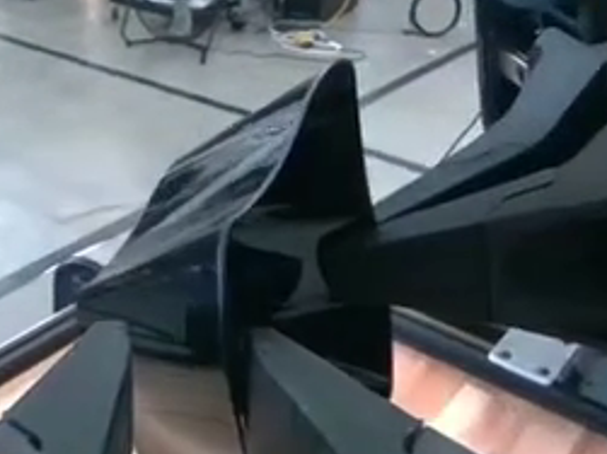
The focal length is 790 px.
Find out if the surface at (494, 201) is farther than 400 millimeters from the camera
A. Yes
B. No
B.
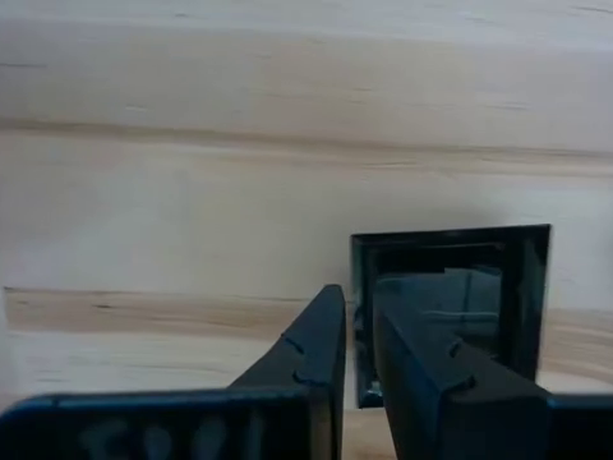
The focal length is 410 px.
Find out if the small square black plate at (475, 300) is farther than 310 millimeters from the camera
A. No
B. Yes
A.
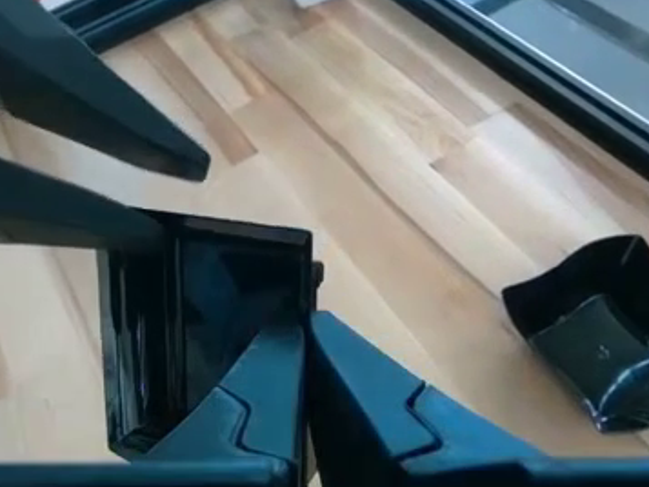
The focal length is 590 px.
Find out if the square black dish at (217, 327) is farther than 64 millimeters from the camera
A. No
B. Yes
B.
